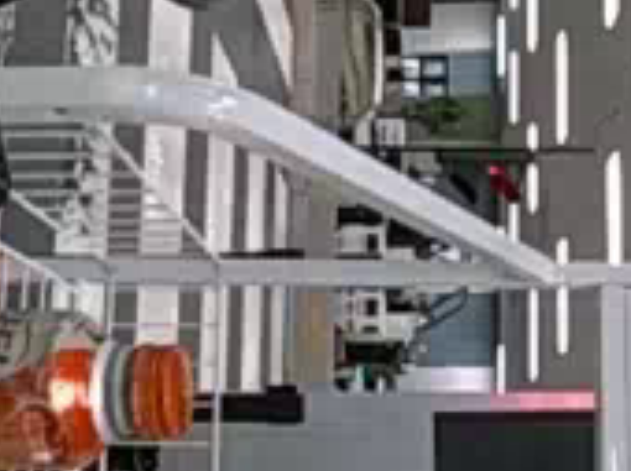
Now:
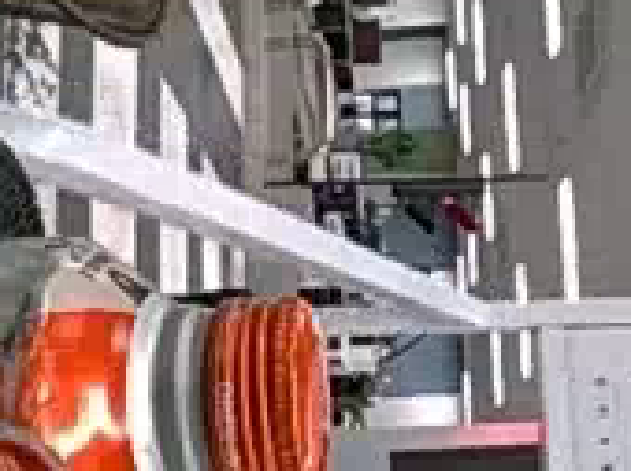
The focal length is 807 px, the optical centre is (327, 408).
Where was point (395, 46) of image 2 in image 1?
[445, 9]
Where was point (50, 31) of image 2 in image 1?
out of view
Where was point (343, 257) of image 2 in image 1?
[442, 214]
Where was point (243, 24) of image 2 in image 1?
out of view
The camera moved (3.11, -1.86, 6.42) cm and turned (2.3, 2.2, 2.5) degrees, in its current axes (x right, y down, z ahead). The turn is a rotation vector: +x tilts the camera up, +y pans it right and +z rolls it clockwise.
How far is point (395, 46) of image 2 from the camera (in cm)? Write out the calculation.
In image 1: (445, 9)
Lens distortion: small
Without the rotation = (445, 9) rotated by (-2.3, -2.2, -2.5) degrees = (395, 46)
Disparity in x = 395 − 395 = 0 px, too small to triangulate
Depth ≈ 1008.6 cm
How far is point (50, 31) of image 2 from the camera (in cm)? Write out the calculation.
In image 1: out of view, so can't triangulate
Depth ≈ 277.2 cm
